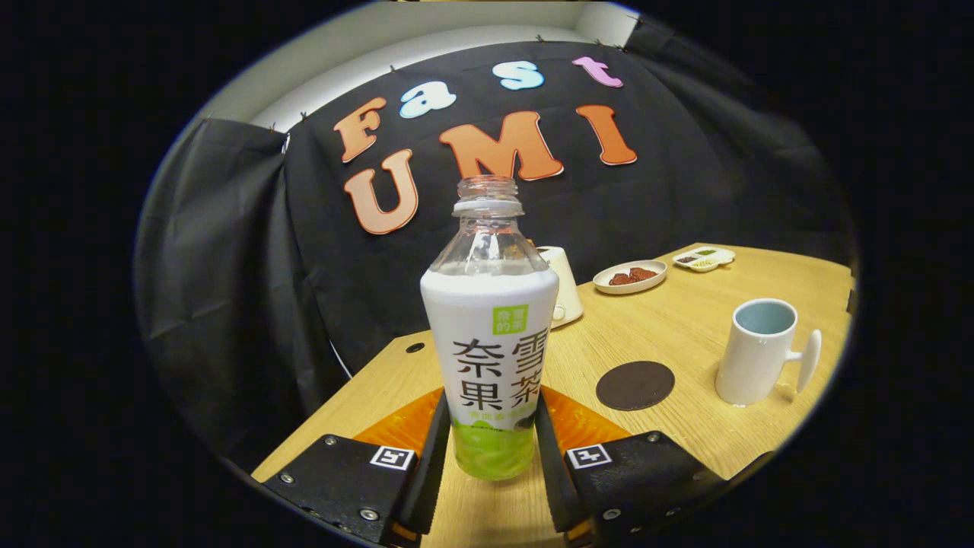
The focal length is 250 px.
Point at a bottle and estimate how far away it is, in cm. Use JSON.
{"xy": [491, 343], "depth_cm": 8.7}
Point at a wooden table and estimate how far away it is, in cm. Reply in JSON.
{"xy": [684, 320], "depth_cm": 30.3}
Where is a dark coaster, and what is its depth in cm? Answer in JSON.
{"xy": [636, 384], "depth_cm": 21.7}
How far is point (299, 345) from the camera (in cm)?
60.7
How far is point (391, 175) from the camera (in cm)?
66.8
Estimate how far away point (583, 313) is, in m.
0.467
